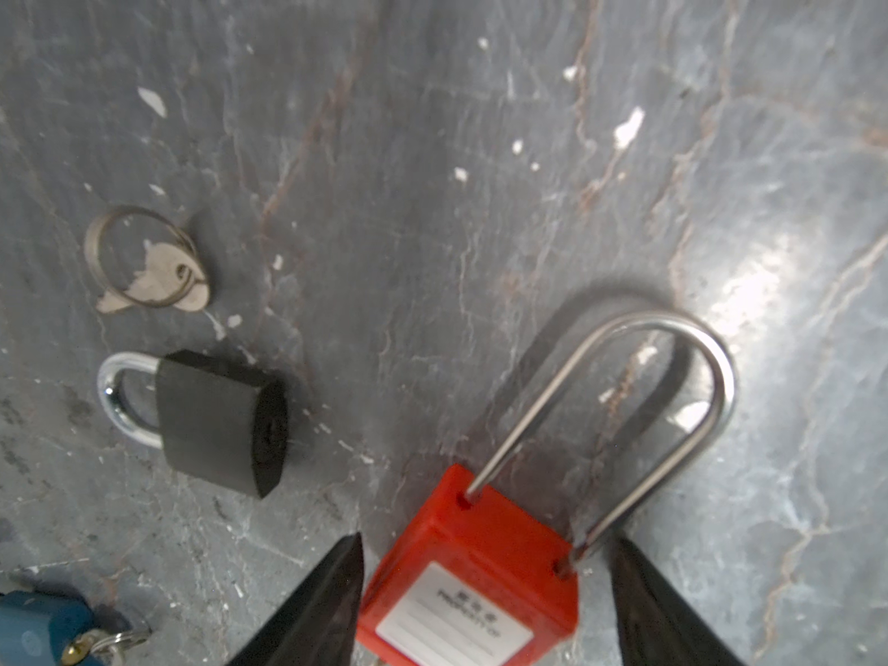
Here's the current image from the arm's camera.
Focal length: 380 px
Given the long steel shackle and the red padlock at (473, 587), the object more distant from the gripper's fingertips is the long steel shackle.
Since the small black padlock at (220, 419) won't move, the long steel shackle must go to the left in the image to meet it.
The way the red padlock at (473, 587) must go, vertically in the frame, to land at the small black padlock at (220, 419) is up.
